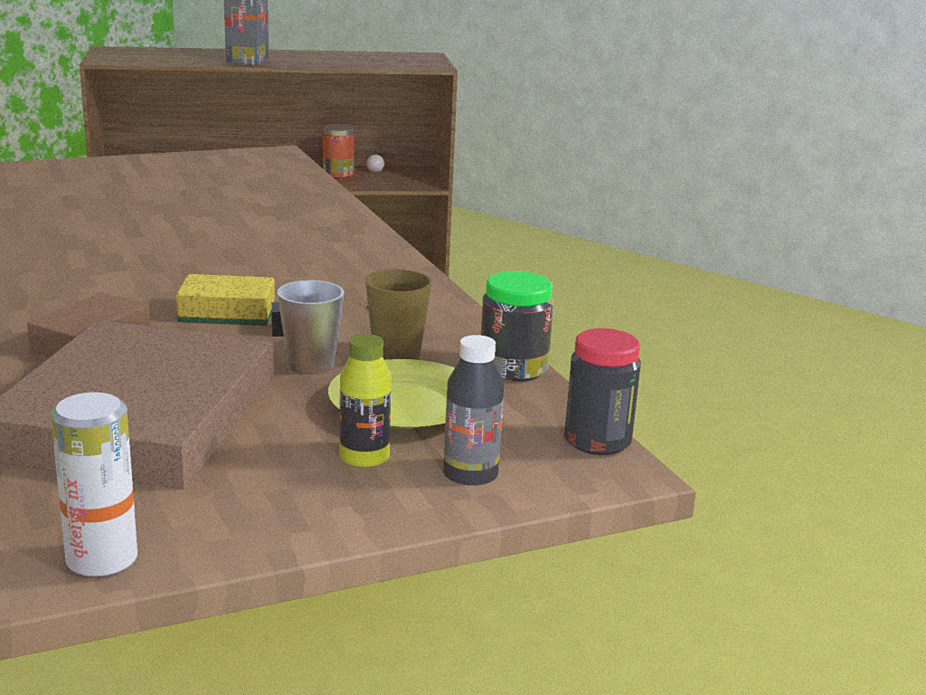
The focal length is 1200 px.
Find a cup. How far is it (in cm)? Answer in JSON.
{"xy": [399, 310], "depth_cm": 124.9}
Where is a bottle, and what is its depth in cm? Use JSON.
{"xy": [365, 404], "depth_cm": 105.5}
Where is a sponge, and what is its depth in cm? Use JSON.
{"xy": [225, 299], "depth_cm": 135.4}
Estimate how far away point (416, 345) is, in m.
1.28
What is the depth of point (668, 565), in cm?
242.6
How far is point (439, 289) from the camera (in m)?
1.50
